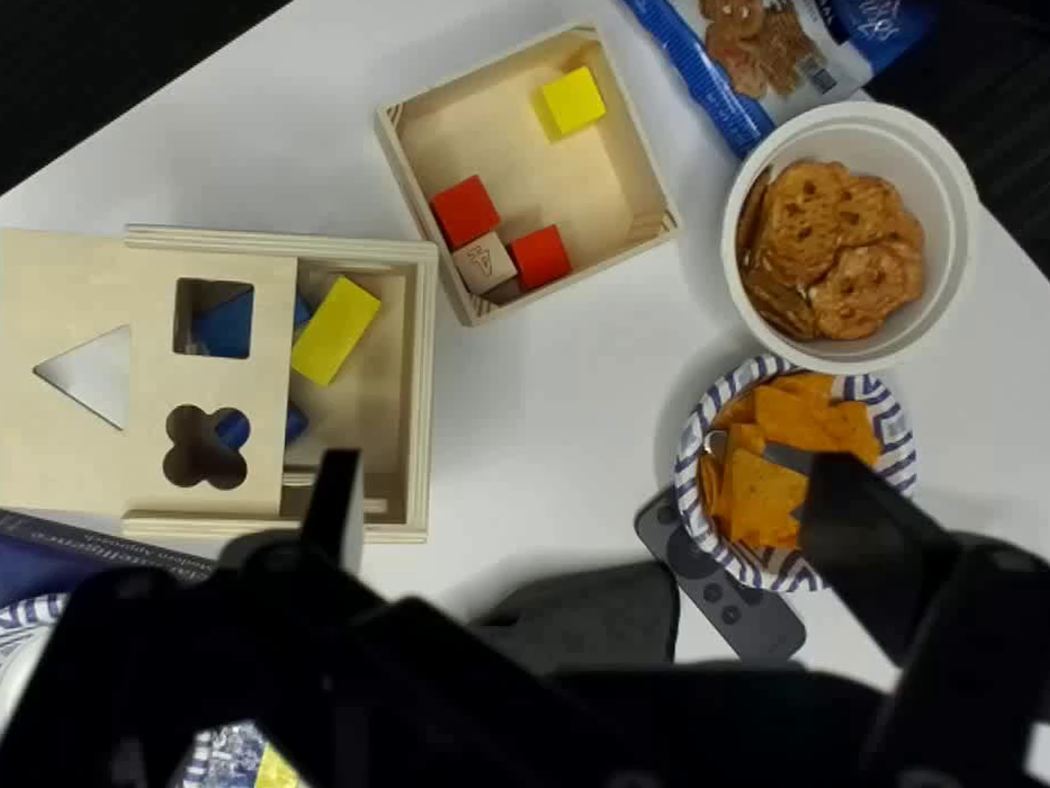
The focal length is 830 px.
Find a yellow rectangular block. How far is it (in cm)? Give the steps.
Location: (335, 329)
Opposite edges: (302, 377), (362, 287)
Size in the image = √((362 − 302)² + (377 − 287)²) = 108 px
Actual size ≈ 6.2 cm
Depth = focal length × actual size ÷ size in the image = 830 × 6.2 ÷ 108 = 47.6 cm
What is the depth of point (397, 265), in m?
0.402
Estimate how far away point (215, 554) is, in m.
0.514
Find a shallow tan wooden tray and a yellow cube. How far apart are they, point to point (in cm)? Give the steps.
Shallow tan wooden tray: pixel (574, 193), depth ≈ 51.6 cm
Yellow cube: pixel (574, 99), depth ≈ 49.2 cm
Difference in the image plane ≈ 5.0 cm
Depth difference = 51.6 − 49.2 = 2.4 cm
Total distance = √(difference in the image plane² + depth difference²) = √(5.0² + 2.4²) = 5.5 cm
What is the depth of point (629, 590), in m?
0.522
